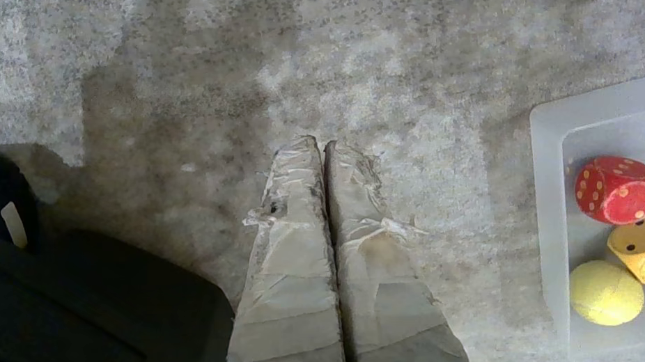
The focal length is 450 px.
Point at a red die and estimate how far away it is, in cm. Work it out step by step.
Location: (616, 189)
Edges: (609, 224), (625, 157)
Span in the image = sqrt((625 - 609)**2 + (224 - 157)**2) = 69 px
Real span ~ 6.3 cm
Distance from the camera = focal length * real span / span in the image = 450 * 6.3 / 69 = 41.1 cm
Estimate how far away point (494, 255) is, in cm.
49.0
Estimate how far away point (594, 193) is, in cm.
41.5
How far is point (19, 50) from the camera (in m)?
0.41
